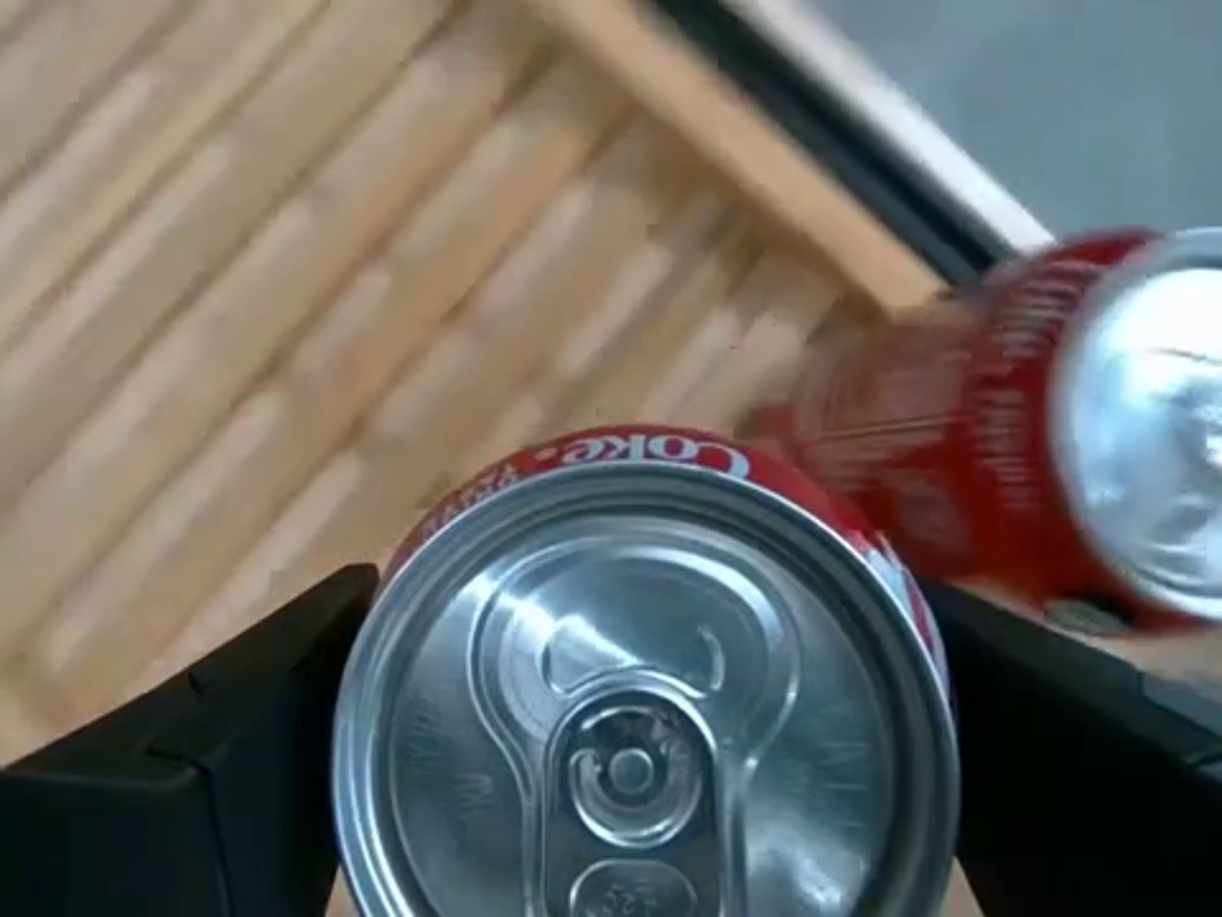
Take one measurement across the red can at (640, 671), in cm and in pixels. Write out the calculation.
Actual size ≈ 5.6 cm
Edge pixels: (347, 671), (945, 671)
Apparent size = 945 - 347 = 598 px
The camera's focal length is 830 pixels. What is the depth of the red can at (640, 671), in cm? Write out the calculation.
Depth = focal length · actual size / apparent size = 830 · 5.6 / 598 = 7.8 cm
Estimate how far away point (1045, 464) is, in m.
0.113
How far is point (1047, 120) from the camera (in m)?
1.102
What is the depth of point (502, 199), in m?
0.228
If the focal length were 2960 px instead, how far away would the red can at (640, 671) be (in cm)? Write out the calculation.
Depth = focal length · actual size / apparent size = 2960 · 5.6 / 598 = 27.7 cm
